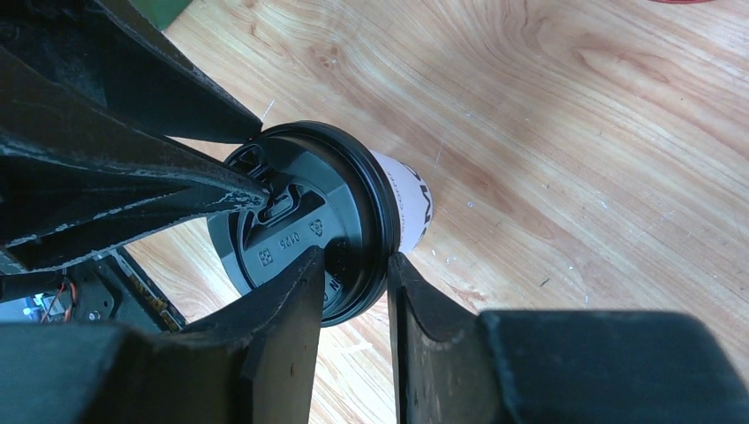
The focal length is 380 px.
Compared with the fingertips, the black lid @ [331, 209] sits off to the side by 0.9 centimeters left.
